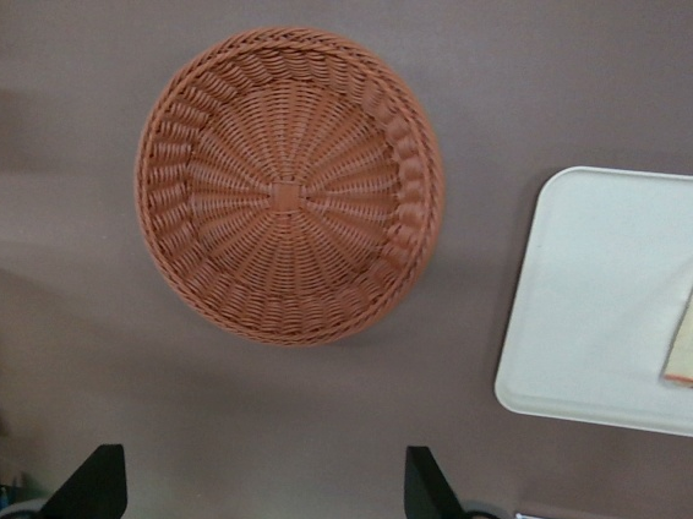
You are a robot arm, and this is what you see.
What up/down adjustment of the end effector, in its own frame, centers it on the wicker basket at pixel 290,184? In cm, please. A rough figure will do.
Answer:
up: 11
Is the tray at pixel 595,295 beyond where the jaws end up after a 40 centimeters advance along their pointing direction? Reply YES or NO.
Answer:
NO
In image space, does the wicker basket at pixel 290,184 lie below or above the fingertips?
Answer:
above
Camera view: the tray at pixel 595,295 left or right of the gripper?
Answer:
right
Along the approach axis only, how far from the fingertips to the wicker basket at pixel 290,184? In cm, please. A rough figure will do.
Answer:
34
